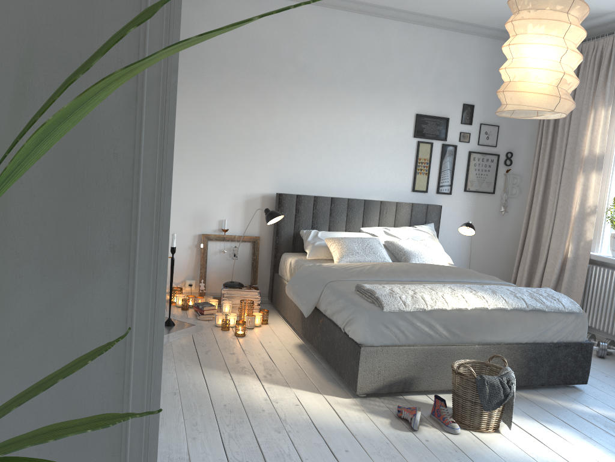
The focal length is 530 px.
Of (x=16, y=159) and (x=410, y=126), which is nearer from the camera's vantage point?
(x=16, y=159)

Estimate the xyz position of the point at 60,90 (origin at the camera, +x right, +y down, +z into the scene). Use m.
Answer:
(-0.29, -0.18, 0.63)

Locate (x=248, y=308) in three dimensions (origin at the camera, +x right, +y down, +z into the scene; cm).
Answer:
(-47, 54, 425)

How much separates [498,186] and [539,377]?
2752 mm

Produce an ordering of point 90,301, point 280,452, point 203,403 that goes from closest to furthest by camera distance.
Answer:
point 90,301 → point 280,452 → point 203,403

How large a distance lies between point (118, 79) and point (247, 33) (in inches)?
173

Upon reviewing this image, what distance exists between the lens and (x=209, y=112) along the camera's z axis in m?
4.67

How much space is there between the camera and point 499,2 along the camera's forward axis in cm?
453

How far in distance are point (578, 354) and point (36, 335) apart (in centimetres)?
336

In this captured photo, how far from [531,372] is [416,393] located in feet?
2.54

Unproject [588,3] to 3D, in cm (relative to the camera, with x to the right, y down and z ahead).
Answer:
(230, -194, 437)

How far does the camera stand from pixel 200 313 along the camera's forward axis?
4.35m

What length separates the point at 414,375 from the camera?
10.1 ft

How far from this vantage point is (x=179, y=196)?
185 inches

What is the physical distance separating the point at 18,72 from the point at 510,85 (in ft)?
6.54

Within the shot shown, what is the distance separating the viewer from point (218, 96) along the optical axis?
15.3ft

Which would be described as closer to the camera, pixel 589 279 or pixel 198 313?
pixel 198 313

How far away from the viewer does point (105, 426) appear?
524 mm

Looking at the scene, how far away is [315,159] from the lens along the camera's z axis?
501 cm

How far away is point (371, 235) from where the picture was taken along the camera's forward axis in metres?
4.87

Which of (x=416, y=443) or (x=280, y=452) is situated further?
(x=416, y=443)

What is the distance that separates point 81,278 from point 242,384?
7.21 ft

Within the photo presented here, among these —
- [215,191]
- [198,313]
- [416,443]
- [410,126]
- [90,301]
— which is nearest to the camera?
[90,301]
